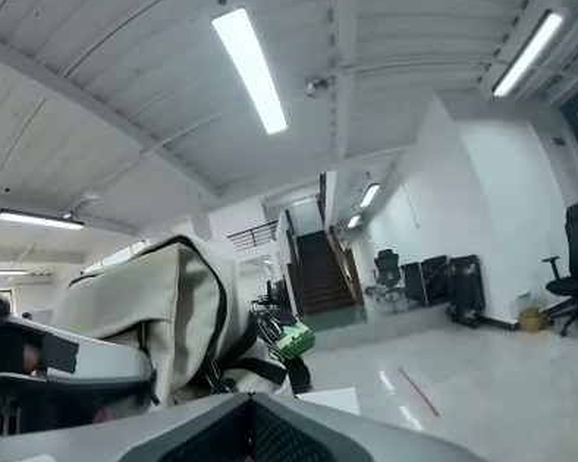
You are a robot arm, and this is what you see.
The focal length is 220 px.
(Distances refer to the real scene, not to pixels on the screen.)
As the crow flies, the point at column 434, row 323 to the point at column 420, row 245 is 139 centimetres.
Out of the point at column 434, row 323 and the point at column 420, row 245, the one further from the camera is the point at column 420, row 245.
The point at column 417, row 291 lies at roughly 333 centimetres from the camera.
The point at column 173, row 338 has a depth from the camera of 15 centimetres.
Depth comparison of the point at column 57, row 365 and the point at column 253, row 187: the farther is the point at column 253, row 187.
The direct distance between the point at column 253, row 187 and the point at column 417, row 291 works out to 309 centimetres.
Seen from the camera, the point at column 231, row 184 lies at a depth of 350 centimetres.
